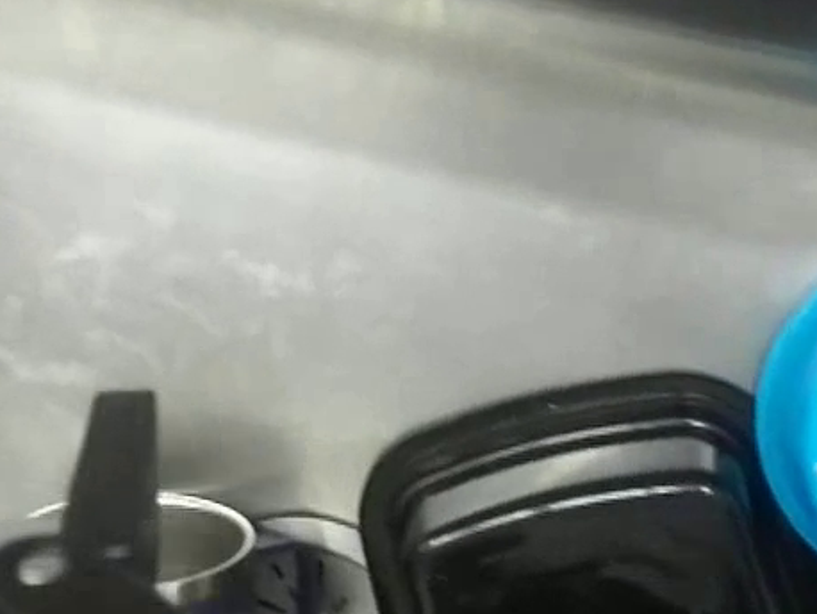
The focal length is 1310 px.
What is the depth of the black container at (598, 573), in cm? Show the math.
Real span ≈ 13.7 cm
Opposite edges: (369, 566), (800, 542)
Span in the image = √((800 - 369)² + (566 - 542)²) = 432 px
Distance = focal length · real span / span in the image = 1310 · 13.7 / 432 = 41.5 cm
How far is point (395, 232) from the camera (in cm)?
43.6
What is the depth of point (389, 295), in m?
0.441
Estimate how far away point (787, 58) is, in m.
0.400
